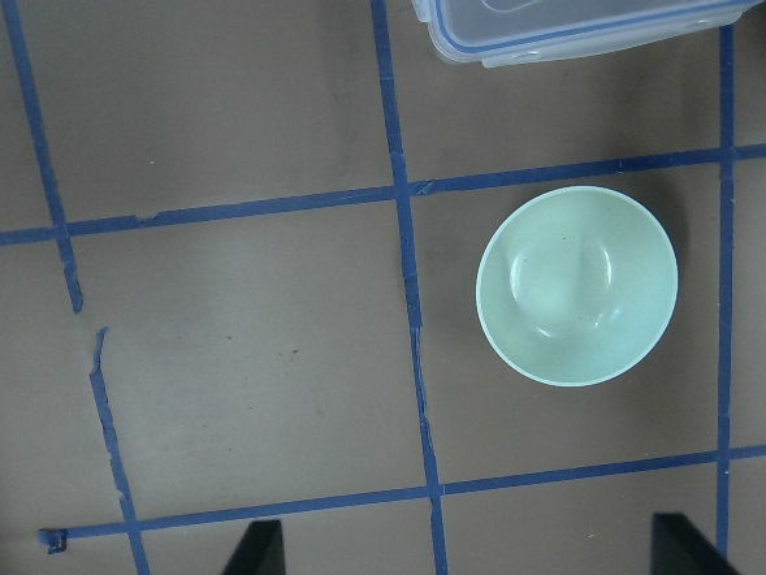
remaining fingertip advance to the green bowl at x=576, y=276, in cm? Approx. 29.7 centimetres.
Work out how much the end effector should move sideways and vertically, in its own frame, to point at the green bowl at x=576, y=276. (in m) 0.104 metres right; 0.052 metres up.
